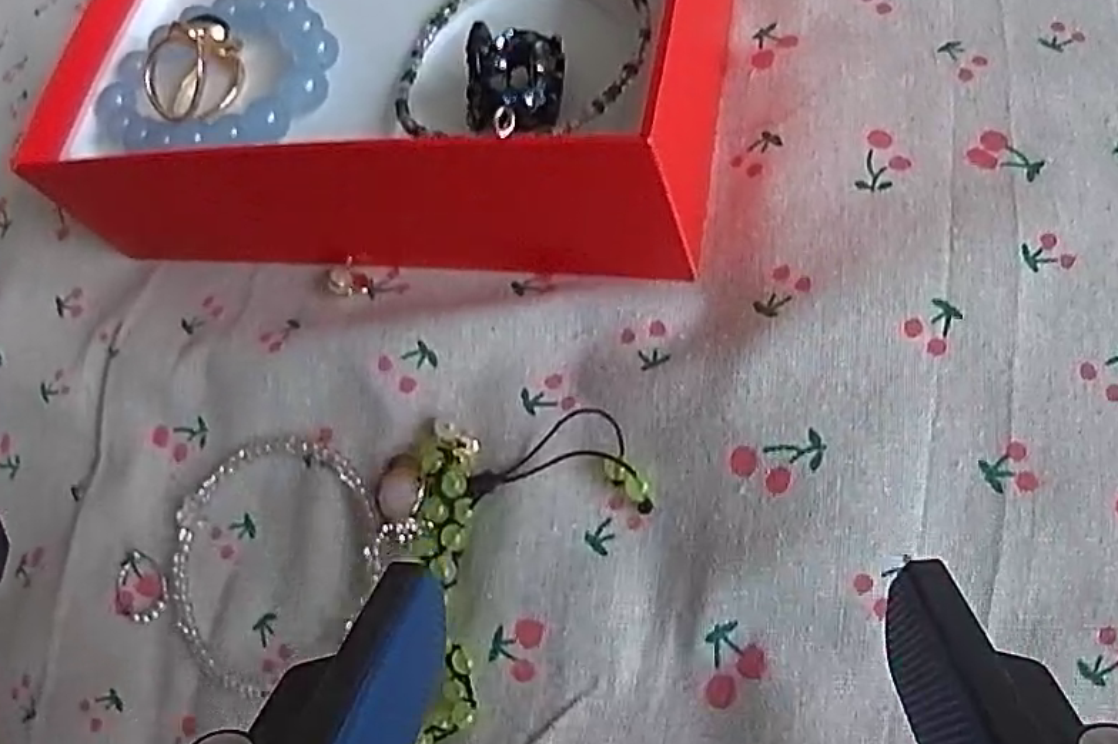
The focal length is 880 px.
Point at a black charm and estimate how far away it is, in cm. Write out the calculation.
Pixel: (512, 76)
Edges: (466, 78), (564, 88)
Span in the image = sqrt((564 - 466)**2 + (88 - 78)**2) = 99 px
True span ~ 2.0 cm
Distance = focal length * true span / span in the image = 880 * 2.0 / 99 = 17.8 cm
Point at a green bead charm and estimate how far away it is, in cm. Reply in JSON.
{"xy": [449, 505], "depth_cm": 18.4}
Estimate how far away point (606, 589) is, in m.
0.176
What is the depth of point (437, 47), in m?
0.195
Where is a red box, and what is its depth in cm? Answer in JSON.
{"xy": [411, 211], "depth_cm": 18.4}
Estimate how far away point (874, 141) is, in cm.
20.0
